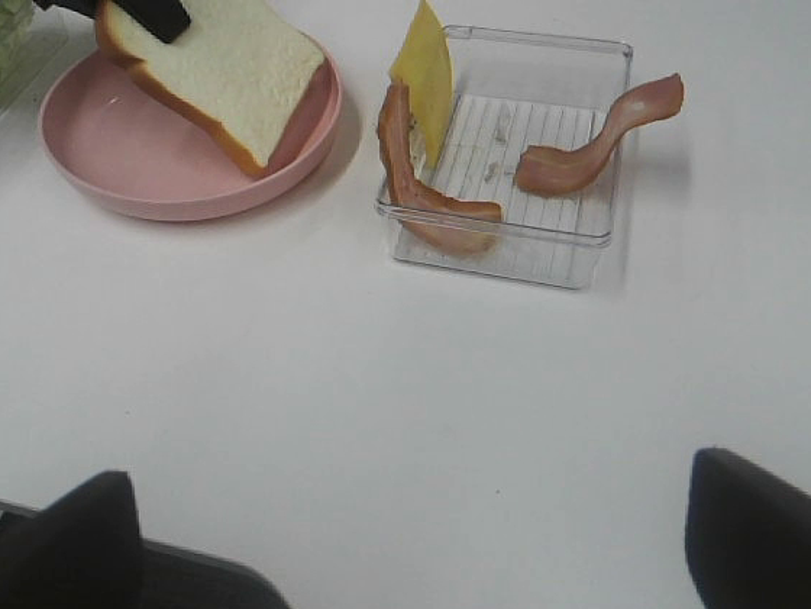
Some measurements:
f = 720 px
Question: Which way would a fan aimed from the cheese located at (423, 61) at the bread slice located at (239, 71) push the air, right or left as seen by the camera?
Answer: Left.

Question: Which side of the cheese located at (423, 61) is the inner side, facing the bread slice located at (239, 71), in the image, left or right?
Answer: Left.

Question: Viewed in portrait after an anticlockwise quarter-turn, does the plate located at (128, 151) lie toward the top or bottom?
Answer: Bottom.

